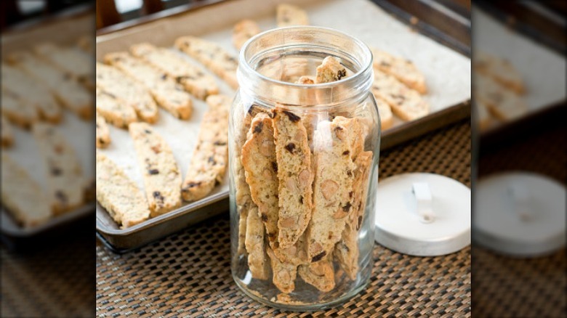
Give an estimate of the overall length of the glass mason jar. Report lengths in cm. -> 18.5 centimeters.
How wide does the hand have to open to take the glass mason jar (cm)? -> 9.6 centimeters.
From this vantage point, how far off is the lid with white tab @ (422, 214) (cm)? -> 76.2 centimeters.
